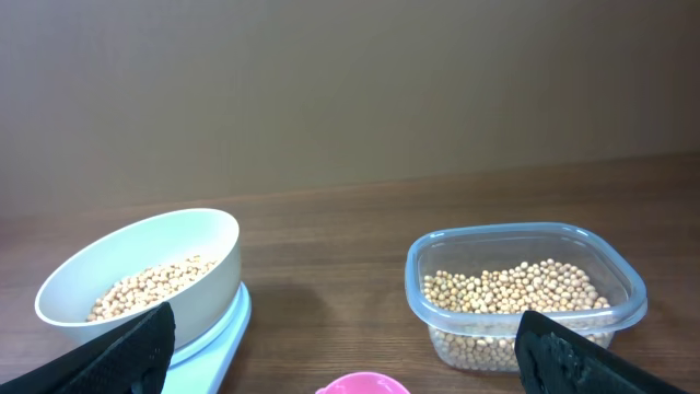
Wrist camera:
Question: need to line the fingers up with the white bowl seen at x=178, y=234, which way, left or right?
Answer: left

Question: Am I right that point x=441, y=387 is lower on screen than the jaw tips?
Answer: yes

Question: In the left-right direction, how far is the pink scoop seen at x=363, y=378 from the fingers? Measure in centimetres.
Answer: right: 1.2

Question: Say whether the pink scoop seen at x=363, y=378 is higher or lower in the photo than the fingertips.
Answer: lower

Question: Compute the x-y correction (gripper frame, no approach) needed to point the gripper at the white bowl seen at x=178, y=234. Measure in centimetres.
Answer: left: 18.8, down: 13.1

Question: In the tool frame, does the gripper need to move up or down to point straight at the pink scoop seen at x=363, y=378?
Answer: down

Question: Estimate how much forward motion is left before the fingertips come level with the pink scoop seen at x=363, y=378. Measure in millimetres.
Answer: 104

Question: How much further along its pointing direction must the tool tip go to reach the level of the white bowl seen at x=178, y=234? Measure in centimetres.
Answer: 26.7

